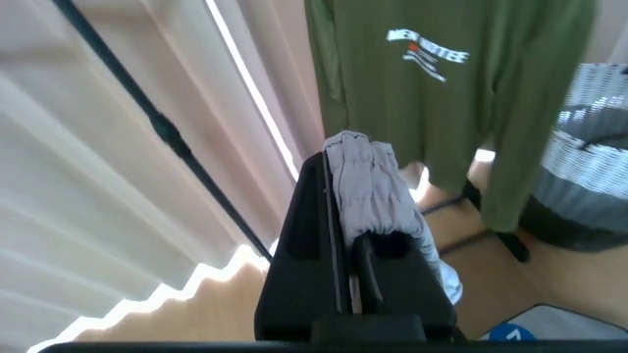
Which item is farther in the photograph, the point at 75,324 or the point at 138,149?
the point at 75,324

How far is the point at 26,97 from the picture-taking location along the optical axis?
586 millimetres

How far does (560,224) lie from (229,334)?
3.667ft

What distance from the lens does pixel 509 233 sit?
1.050 meters

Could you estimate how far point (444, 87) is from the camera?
0.586 meters

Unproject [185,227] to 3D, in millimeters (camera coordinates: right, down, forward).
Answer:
(-397, 161, 1016)

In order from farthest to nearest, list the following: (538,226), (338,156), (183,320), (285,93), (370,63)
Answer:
(183,320)
(538,226)
(285,93)
(370,63)
(338,156)

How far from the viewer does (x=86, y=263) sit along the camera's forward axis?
1.017 metres

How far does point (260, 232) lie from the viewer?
118.0cm

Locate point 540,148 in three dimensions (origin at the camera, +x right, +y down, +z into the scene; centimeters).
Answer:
(41.0, -5.1, 57.4)

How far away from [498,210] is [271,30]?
0.655 m

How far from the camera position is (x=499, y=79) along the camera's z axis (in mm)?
522

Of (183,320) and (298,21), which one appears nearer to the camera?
(298,21)

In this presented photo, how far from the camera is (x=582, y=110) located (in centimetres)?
96.8

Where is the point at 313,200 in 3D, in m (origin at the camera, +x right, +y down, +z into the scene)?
(0.001, 0.006, 0.089)

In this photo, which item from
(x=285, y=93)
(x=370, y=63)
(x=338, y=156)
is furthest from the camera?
(x=285, y=93)

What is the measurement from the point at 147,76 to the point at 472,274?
1.053m

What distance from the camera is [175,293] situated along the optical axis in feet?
4.238

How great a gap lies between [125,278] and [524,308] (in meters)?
1.304

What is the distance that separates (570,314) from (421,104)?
733mm

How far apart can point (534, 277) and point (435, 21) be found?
86.5cm

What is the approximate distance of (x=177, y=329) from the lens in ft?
3.953

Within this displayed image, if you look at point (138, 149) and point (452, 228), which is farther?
point (452, 228)
